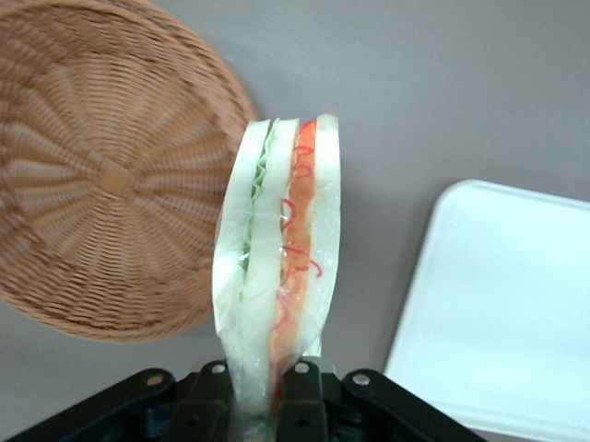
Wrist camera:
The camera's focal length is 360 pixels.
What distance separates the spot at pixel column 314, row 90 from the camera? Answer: 0.319 metres
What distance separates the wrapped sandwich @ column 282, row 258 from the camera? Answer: 0.131 metres
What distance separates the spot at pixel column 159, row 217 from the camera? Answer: 0.340 metres
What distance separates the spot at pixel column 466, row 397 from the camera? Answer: 0.395 metres
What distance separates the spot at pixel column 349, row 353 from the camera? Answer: 0.387 metres
